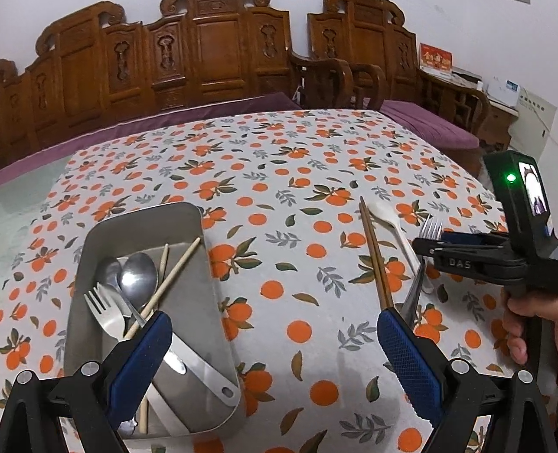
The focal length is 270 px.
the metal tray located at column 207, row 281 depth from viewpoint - 24.4 centimetres
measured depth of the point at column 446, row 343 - 19.2 centimetres
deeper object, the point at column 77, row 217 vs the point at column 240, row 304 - The point at column 77, row 217
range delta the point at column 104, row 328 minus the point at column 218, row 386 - 2.4 centimetres
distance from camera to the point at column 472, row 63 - 127.4 centimetres
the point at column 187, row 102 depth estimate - 109.4 centimetres
